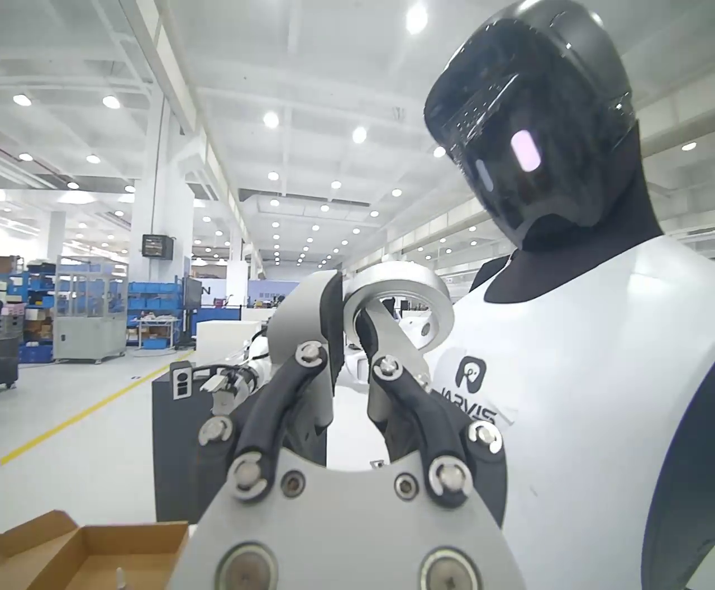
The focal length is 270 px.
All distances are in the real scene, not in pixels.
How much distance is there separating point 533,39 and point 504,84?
0.119ft

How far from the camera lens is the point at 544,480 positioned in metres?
0.17

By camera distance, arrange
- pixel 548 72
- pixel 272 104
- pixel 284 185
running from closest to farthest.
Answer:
pixel 548 72
pixel 272 104
pixel 284 185

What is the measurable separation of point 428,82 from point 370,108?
99.8 cm

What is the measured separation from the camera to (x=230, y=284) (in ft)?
23.73

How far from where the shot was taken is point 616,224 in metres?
0.23

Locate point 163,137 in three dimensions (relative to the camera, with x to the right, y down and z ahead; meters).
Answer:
(-3.129, -2.738, 4.343)

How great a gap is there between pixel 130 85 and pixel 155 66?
94.4 cm

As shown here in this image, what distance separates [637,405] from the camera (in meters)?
0.15

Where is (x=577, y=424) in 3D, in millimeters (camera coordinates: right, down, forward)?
(149, 82, 164)

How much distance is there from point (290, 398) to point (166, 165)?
6419 millimetres

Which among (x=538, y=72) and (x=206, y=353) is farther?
(x=206, y=353)

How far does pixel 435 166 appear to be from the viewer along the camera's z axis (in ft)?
19.20

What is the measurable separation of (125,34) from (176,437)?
494.8 cm

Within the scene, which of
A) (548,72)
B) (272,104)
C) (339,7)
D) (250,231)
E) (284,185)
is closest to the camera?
(548,72)

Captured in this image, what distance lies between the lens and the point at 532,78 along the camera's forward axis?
8.14 inches

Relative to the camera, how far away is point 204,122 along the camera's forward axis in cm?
482.1

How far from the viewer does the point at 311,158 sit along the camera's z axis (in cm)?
579.4

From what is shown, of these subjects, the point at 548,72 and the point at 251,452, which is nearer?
the point at 251,452

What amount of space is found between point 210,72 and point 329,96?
186.3 cm

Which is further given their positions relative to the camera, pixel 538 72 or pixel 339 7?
pixel 339 7

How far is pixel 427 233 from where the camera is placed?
24.982 ft

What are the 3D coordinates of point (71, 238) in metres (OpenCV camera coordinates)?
(-6.657, -1.447, 6.013)
